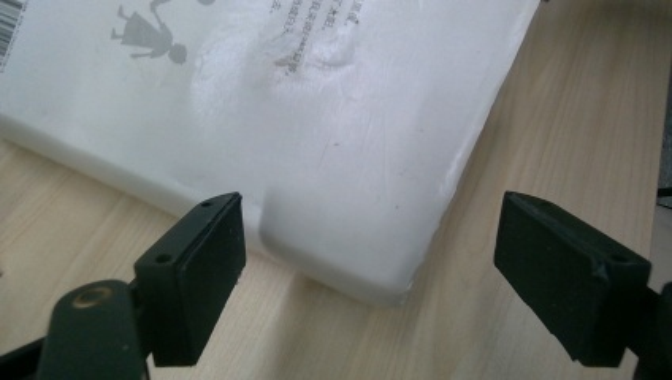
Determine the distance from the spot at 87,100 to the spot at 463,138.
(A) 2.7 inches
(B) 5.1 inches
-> B
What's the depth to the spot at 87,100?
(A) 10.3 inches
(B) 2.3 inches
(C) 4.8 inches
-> C
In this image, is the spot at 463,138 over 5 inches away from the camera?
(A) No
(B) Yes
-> A
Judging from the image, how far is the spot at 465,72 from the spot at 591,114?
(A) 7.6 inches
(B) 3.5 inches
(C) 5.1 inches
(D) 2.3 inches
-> C
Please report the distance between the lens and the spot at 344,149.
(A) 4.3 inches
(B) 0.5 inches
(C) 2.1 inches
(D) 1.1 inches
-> A
